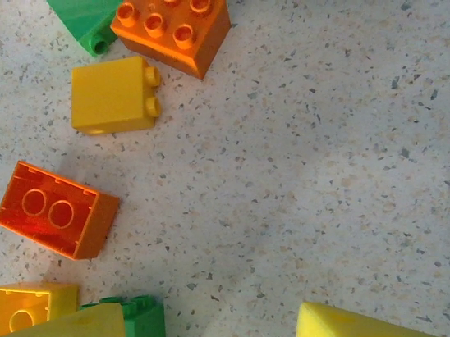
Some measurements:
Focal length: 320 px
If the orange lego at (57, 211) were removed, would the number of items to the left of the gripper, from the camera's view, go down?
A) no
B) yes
B
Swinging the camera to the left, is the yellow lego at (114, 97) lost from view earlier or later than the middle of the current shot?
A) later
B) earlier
A
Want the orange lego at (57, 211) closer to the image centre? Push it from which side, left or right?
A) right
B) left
B
